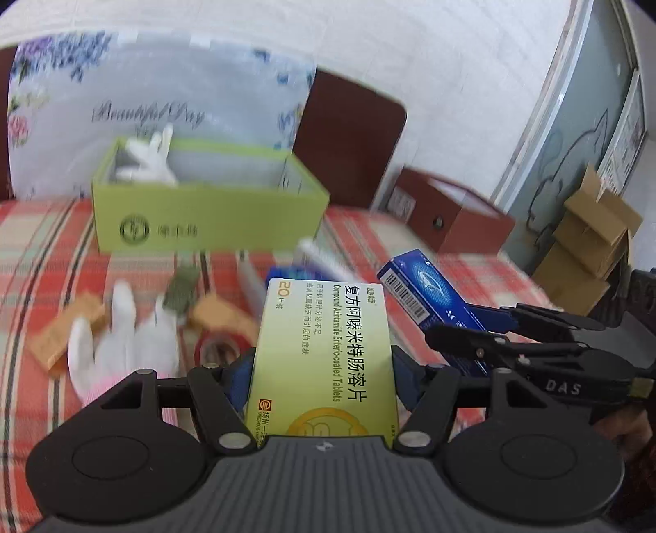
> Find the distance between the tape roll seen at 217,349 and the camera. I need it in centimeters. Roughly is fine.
Maybe 23 centimeters.
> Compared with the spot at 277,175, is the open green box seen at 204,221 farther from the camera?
No
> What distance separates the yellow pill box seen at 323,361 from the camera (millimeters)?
Looks like 131 millimeters.
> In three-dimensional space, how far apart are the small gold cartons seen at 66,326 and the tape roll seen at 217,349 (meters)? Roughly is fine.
Around 0.14 meters.
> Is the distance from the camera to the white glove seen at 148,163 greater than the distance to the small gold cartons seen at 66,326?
Yes
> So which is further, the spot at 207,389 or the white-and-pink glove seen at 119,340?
It would be the white-and-pink glove seen at 119,340.
